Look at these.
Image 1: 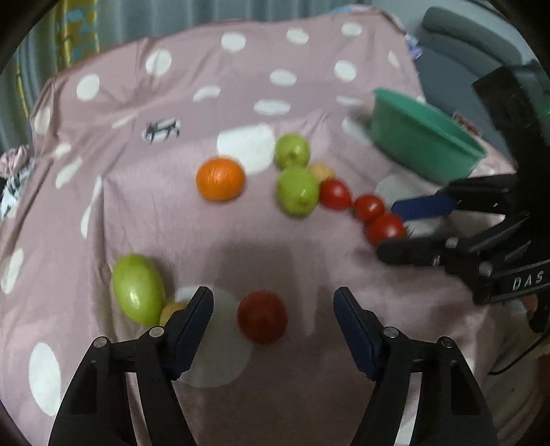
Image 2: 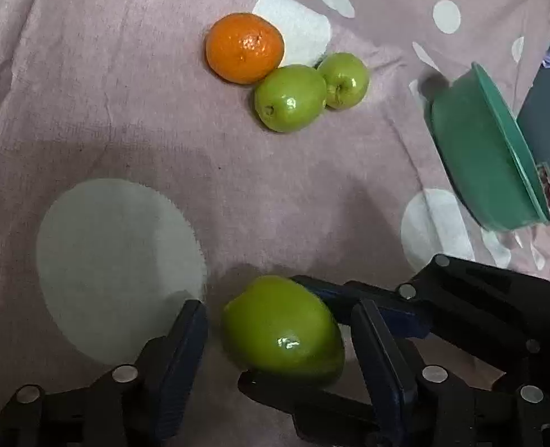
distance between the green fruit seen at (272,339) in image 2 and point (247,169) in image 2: 9.2 centimeters
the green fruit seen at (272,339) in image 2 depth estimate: 10.2 centimeters
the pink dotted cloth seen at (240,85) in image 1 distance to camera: 40.2 centimeters
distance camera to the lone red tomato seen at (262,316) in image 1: 10.5 centimeters
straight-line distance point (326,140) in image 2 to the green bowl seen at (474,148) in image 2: 16.6 centimeters
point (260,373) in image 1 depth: 10.3 centimeters
